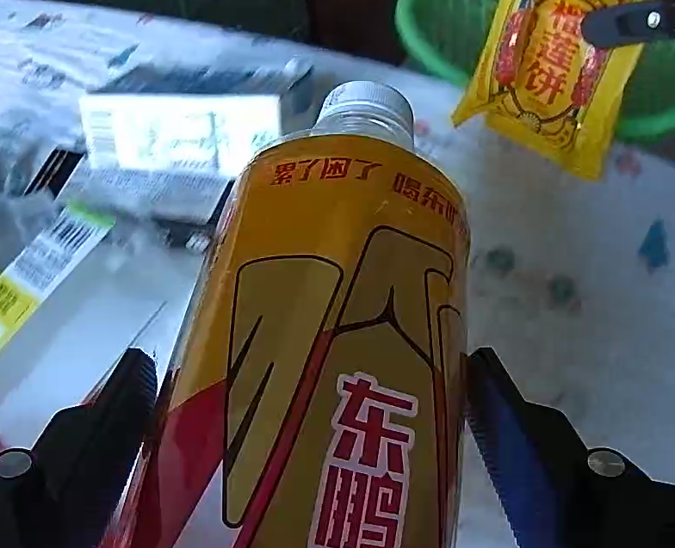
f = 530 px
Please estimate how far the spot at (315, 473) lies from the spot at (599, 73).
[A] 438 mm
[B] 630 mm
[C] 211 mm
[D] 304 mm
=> [C] 211 mm
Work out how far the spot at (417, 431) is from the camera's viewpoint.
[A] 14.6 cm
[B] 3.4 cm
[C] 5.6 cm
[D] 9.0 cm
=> [D] 9.0 cm
